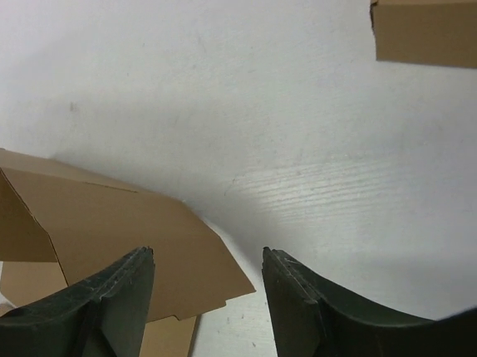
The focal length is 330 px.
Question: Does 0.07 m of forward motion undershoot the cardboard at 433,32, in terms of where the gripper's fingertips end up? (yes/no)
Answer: yes

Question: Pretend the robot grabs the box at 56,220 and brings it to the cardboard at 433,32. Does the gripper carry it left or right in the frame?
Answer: right

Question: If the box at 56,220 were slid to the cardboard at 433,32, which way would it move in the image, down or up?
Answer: up

